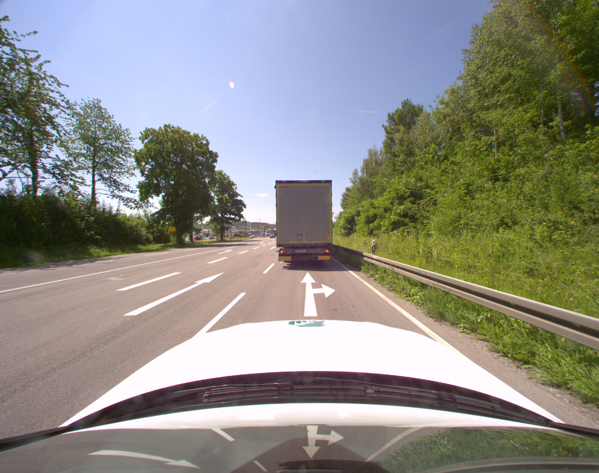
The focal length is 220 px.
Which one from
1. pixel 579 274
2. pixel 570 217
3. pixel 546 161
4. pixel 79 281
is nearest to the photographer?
pixel 579 274

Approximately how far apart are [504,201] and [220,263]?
13337 mm

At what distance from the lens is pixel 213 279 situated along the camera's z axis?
7.79 metres

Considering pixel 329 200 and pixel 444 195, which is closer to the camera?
pixel 329 200

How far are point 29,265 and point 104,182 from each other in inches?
641

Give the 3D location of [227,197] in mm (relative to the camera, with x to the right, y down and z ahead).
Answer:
(-17873, -8767, 52450)

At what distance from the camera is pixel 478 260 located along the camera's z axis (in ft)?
22.2

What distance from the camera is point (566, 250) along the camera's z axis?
18.1 feet

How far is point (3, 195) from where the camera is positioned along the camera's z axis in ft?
52.7

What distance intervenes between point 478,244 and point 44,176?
99.0 ft

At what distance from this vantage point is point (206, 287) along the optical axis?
22.2 feet

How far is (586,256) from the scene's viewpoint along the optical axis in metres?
5.10

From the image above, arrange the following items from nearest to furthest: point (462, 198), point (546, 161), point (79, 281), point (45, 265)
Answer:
point (79, 281) → point (546, 161) → point (462, 198) → point (45, 265)

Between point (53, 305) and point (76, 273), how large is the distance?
237 inches

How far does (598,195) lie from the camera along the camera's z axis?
5685mm

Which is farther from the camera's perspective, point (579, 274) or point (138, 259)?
point (138, 259)

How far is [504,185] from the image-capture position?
424 inches

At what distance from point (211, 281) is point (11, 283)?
653cm

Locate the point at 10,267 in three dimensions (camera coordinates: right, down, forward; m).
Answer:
(-16.25, 1.76, 12.43)

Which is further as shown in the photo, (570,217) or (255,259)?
(255,259)

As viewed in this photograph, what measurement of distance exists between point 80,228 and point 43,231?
357 centimetres

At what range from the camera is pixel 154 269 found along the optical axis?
10.2m

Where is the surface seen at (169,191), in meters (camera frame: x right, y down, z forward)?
(-18.80, -6.01, 31.46)
